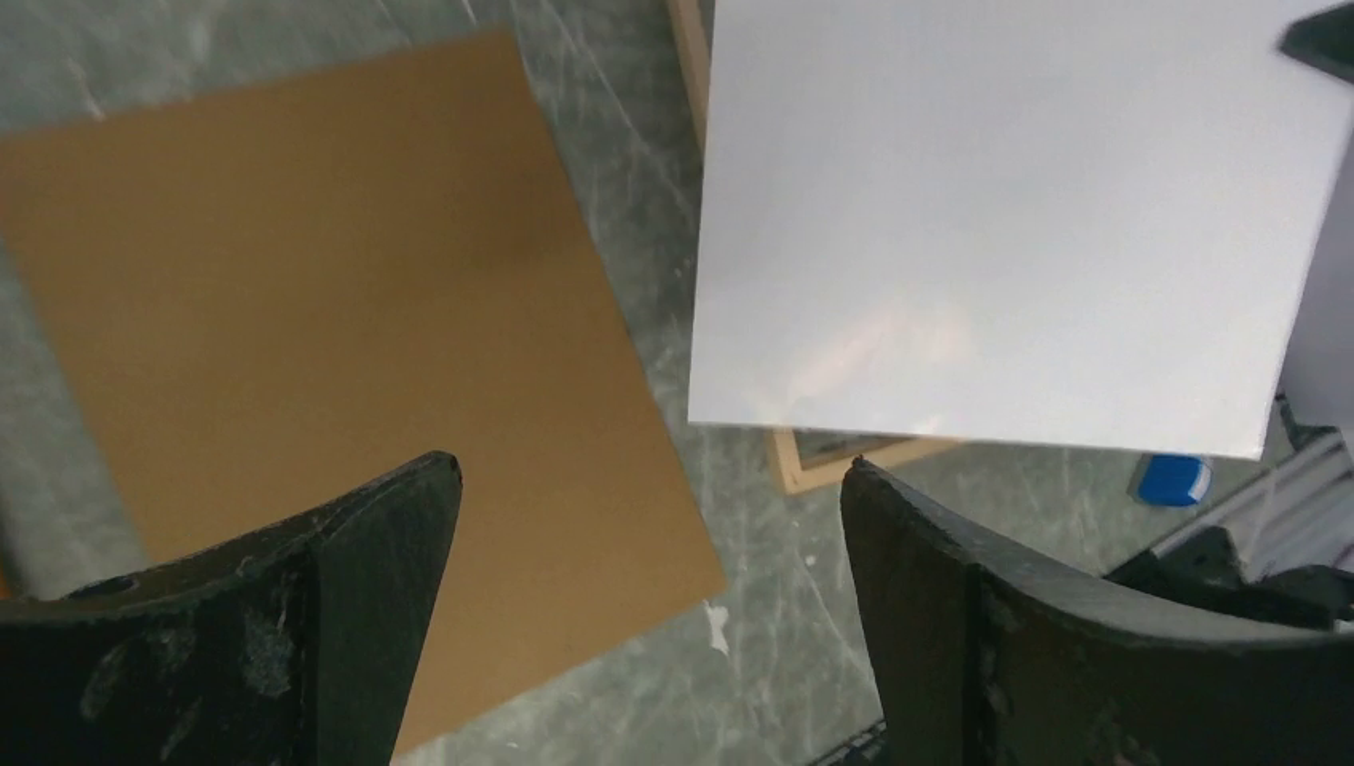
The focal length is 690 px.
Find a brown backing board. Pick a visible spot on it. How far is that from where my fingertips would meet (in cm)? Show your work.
Where the fingertips would meet: pixel (646, 468), depth ≈ 14.9 cm
Brown backing board: pixel (307, 262), depth ≈ 41.3 cm
Forward = object depth - fingertip depth = 41.3 - 14.9 = 26.4 cm
Right of the fingertips ≈ -21.6 cm
Down from the fingertips ≈ -9.3 cm
Distance = √(forward² + right² + down²) = √(26.4² + (-21.6)² + (-9.3)²) = 35.4 cm
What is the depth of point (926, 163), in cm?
32.1
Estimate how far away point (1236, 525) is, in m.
0.635
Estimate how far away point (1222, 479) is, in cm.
63.4
